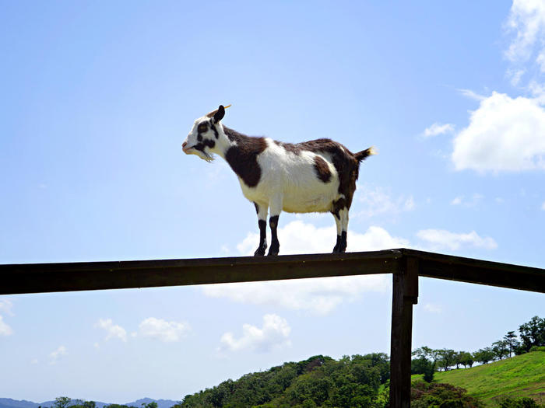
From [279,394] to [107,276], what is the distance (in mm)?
33810

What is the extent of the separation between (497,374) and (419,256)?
2124 inches

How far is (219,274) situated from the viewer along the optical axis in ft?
16.9

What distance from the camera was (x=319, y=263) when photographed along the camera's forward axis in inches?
219

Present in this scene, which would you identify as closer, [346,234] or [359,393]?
[346,234]

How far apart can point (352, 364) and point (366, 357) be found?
8.96ft

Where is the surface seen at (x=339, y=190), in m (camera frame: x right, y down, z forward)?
(1.02, -0.20, 7.75)

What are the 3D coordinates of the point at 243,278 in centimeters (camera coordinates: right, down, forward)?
(-30, 78, 524)

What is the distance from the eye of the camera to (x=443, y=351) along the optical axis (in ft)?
196

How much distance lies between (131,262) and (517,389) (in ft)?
161

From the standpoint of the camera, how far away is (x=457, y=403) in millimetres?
40375

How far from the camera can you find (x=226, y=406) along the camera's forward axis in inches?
1361

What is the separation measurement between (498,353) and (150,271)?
67.5 m

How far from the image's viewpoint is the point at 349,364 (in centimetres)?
4397

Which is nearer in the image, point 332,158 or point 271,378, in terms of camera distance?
point 332,158

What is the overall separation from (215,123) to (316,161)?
1.59 meters

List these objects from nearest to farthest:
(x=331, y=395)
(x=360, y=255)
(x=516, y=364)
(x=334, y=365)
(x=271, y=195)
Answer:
(x=360, y=255), (x=271, y=195), (x=331, y=395), (x=334, y=365), (x=516, y=364)

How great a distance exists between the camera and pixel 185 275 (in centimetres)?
499

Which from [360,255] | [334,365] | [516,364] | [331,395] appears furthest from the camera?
[516,364]

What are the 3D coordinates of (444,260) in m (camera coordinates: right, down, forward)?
(1.95, 0.65, 5.73)

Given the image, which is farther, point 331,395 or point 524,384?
point 524,384

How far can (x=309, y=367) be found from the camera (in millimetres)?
40562

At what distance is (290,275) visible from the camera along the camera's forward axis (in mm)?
5465
